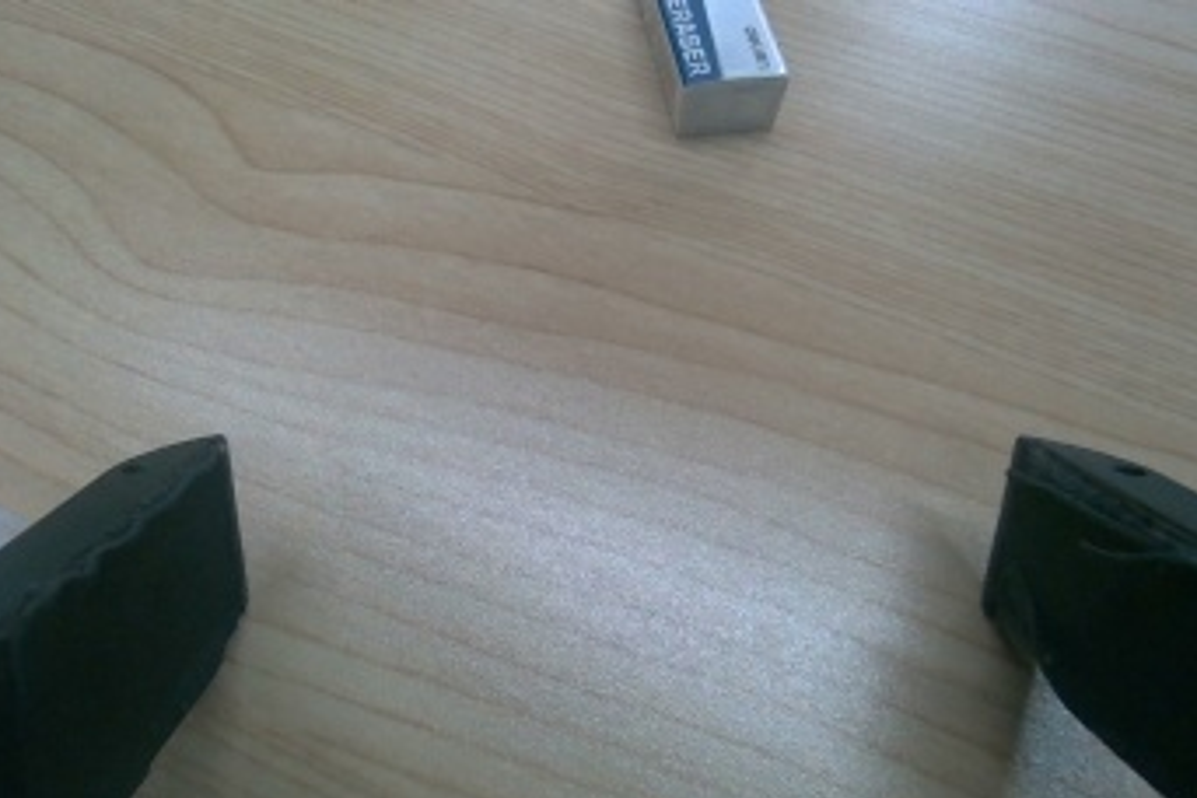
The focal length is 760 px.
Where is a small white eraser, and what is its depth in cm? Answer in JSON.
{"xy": [712, 43], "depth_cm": 12.7}
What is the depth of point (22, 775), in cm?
5.2
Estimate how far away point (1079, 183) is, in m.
0.128
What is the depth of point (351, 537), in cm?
10.1
